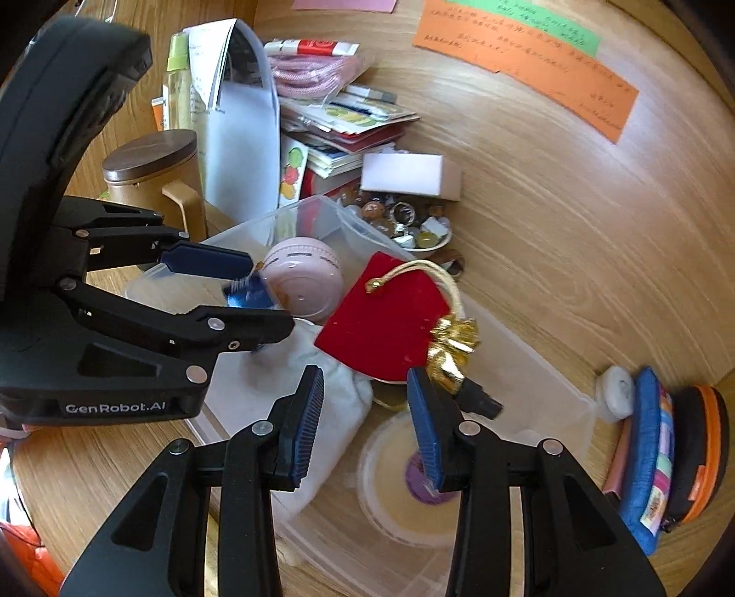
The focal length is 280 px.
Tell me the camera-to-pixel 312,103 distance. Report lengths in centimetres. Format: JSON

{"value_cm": 19}

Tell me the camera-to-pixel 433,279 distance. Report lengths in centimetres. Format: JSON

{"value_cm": 17}

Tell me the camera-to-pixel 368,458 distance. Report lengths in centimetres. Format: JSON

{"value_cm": 11}

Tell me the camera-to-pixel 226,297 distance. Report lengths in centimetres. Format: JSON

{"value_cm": 15}

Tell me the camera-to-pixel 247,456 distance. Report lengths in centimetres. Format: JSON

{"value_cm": 6}

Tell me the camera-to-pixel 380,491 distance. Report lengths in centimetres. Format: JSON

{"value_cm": 10}

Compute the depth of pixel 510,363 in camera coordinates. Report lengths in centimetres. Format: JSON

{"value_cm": 16}

